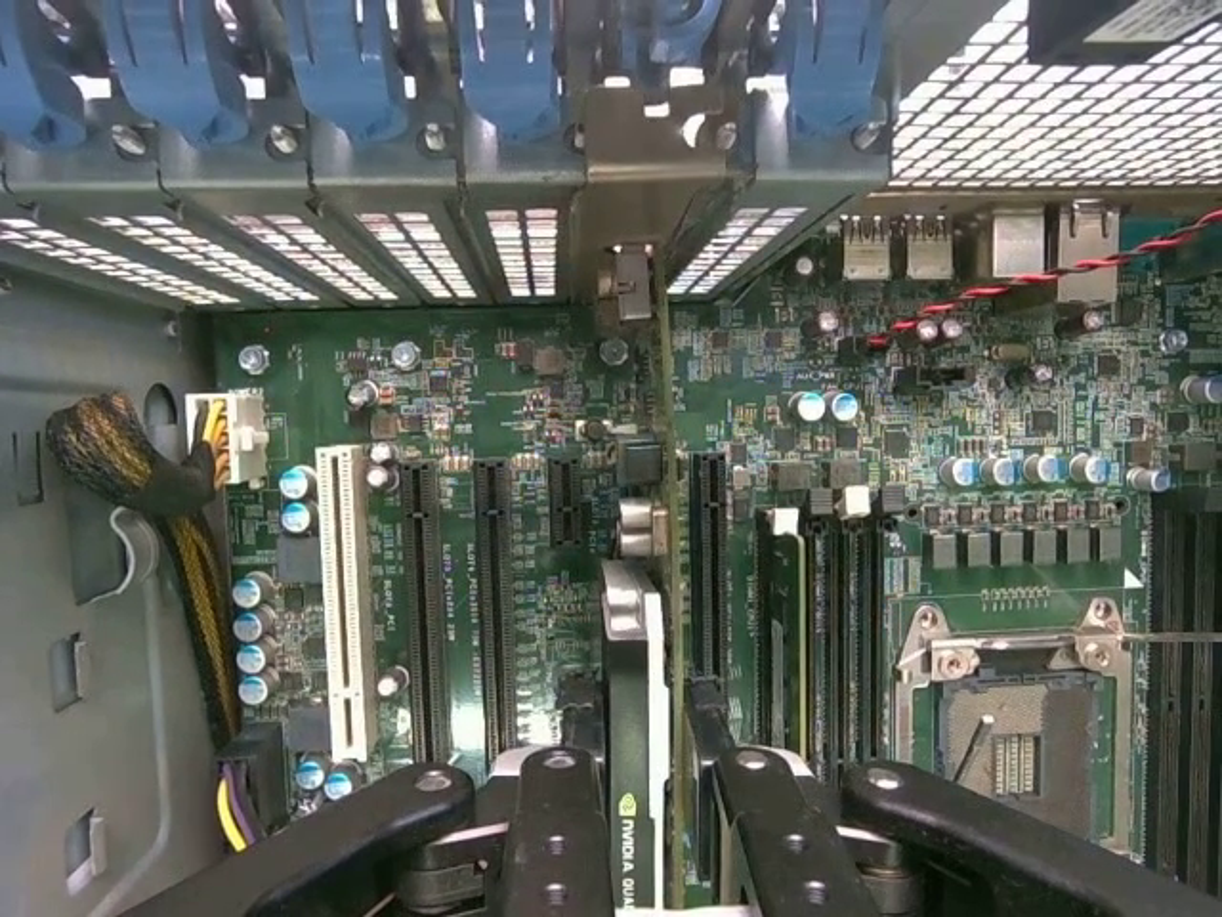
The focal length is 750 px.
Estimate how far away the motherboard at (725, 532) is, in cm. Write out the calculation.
Physical size: about 27.6 cm
Opposite edges: (228, 507), (1151, 555)
Size in pixels = sqrt((1151 - 228)^2 + (555 - 507)^2) = 924 px
Depth = focal length * physical size / size in pixels = 750 * 27.6 / 924 = 22.4 cm
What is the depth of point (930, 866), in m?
0.092
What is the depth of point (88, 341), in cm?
16.2
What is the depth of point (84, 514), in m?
0.158
